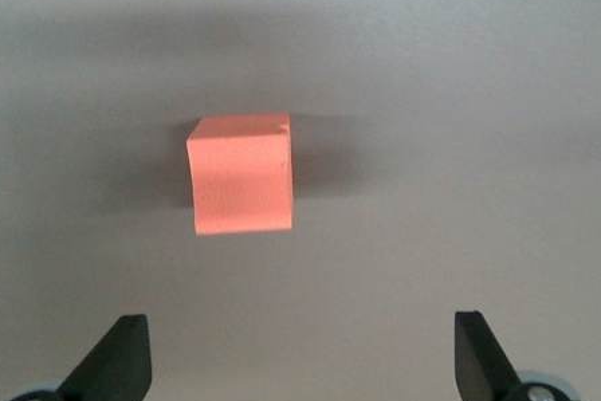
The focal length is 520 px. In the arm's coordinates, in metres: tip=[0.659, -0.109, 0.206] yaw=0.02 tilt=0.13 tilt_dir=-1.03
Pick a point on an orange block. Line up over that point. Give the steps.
Orange block: at (242, 173)
Where the gripper would land: (299, 150)
Gap right in the image ≈ -0.034 m
Gap up in the image ≈ 0.005 m (measured in the arm's xy plane; from this camera angle, the point appears below the landing spot)
Image right, in the arm's axes = (cos(yaw), sin(yaw)) = (cos(0.02), sin(0.02)) = (1.000, 0.020)
Image up, in the arm's axes = (-sin(yaw), cos(yaw)) = (-0.020, 1.000)
Move = gap right · image right + gap up · image up = -0.034 · (1.000, 0.020) + 0.005 · (-0.020, 1.000) = (-0.034, 0.004) m
Target = tip + move = (0.659, -0.109) + (-0.034, 0.004) = (0.625, -0.105) m
Distance to move = √((-0.034)² + 0.004²) = 0.034 m
Lined up before the move (within 0.02 m)? 0.034 ≥ 0.02, so no
